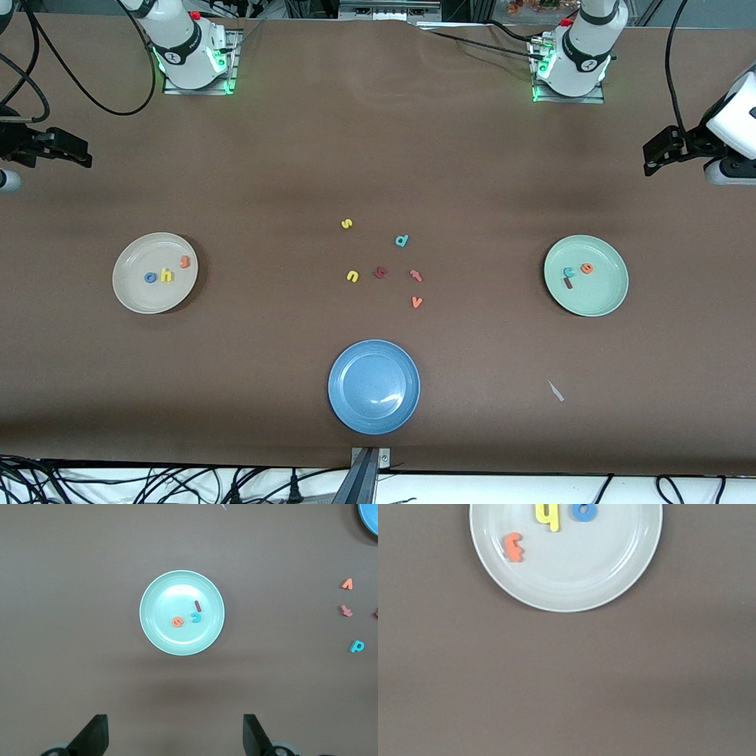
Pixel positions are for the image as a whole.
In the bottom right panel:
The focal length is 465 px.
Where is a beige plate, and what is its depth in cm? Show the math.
Pixel: (612, 578)
Endpoints: (469, 513), (662, 513)
Span in the image = 662 - 469 = 193 px
Real span ≈ 19.9 cm
Distance from the camera = focal length * real span / span in the image = 465 * 19.9 / 193 = 47.9 cm
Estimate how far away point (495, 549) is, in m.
0.501
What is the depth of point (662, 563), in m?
0.509
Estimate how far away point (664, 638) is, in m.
0.534
